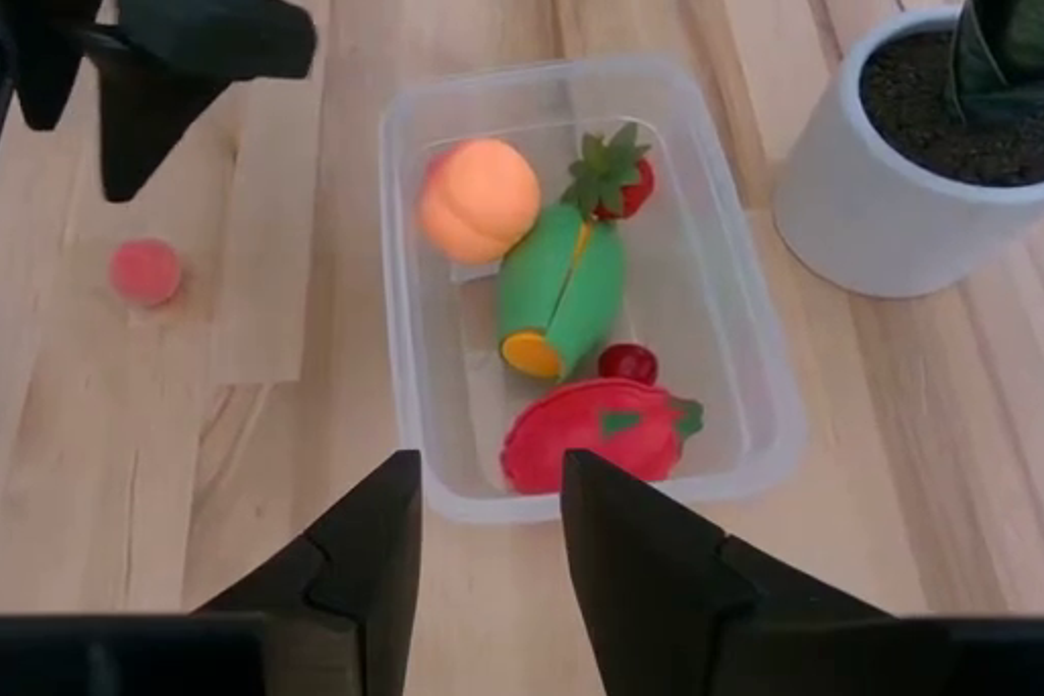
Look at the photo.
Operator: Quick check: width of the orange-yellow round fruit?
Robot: 48mm
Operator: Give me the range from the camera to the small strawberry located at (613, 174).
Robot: 268mm
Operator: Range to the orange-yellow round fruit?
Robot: 254mm
